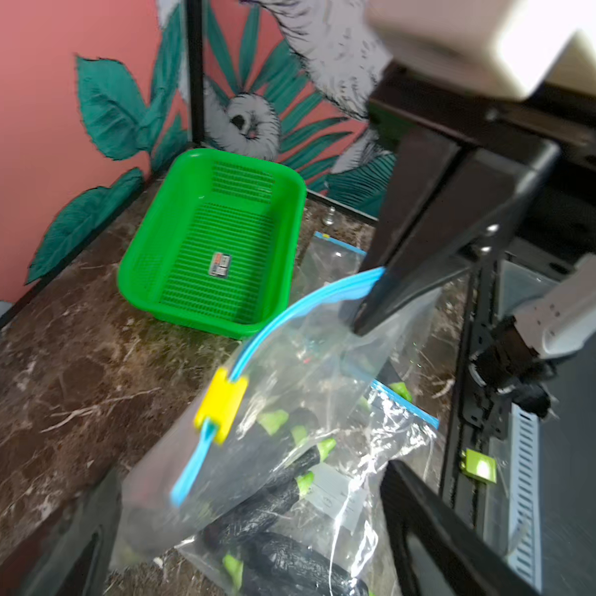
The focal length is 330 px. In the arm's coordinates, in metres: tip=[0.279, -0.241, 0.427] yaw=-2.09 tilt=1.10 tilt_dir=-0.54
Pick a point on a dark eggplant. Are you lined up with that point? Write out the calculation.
Dark eggplant: pixel (256, 514)
Spot straight below the gripper: (232, 534)
Offset right in the image ≈ 0.031 m
Offset up in the image ≈ 0.020 m
Image right, in the arm's axes = (cos(yaw), sin(yaw)) = (cos(-2.09), sin(-2.09)) = (-0.496, -0.868)
Image up, in the arm's axes = (-sin(yaw), cos(yaw)) = (0.868, -0.496)
Move = offset right × image right + offset up × image up = 0.031 × (-0.496, -0.868) + 0.020 × (0.868, -0.496) = (0.002, -0.037) m
New position = tip + move = (0.279, -0.241) + (0.002, -0.037) = (0.281, -0.278) m
Distance to move = √(0.002² + (-0.037)²) = 0.037 m
Lined up (within 0.02 m)? 0.037 ≥ 0.02, so no
